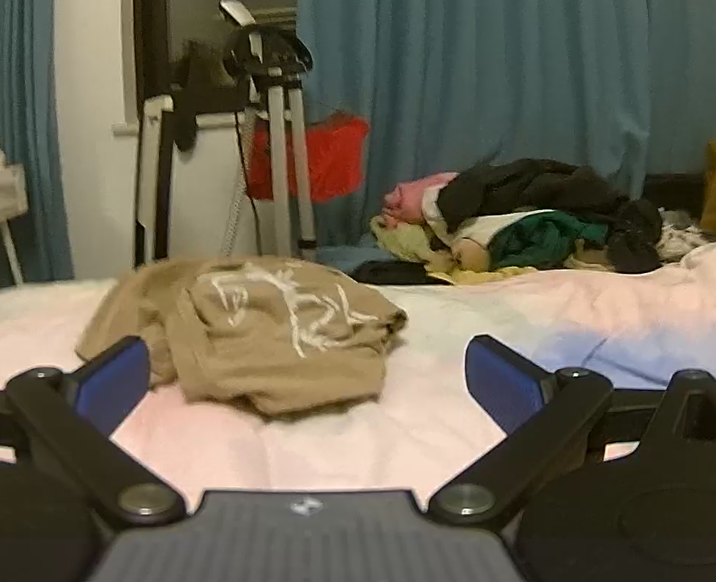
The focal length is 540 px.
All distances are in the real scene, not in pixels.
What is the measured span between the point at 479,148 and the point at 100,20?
4.920ft

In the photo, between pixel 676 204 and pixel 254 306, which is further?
pixel 676 204

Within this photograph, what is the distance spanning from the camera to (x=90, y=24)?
175.8 centimetres

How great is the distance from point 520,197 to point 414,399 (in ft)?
3.04

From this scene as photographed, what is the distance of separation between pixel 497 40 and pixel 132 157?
139.4 cm

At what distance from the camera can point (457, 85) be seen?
155.1 centimetres

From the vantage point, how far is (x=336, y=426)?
0.45 m

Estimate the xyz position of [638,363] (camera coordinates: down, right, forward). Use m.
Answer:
(0.079, 0.280, 0.494)

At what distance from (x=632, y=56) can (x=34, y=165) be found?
2.20 m

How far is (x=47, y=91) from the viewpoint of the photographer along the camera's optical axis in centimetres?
178.5

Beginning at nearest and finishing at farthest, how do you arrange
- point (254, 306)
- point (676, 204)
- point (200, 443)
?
point (200, 443) < point (254, 306) < point (676, 204)

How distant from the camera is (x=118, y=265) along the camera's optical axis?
2060mm

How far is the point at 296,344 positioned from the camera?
1.683 ft

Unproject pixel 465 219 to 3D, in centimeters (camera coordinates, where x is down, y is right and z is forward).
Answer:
(-17.1, 26.7, 132.1)

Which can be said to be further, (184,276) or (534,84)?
(534,84)

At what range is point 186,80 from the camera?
6.156 feet

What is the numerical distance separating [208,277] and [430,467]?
333 mm

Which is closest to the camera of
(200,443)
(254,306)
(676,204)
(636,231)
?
(200,443)

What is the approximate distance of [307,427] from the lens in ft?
1.47

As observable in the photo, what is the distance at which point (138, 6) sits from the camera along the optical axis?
1779 mm

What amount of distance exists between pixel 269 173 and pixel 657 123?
120.9 centimetres

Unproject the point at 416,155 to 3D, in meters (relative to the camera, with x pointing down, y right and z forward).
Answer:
(-0.415, 0.186, 1.649)

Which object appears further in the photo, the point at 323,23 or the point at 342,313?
the point at 323,23
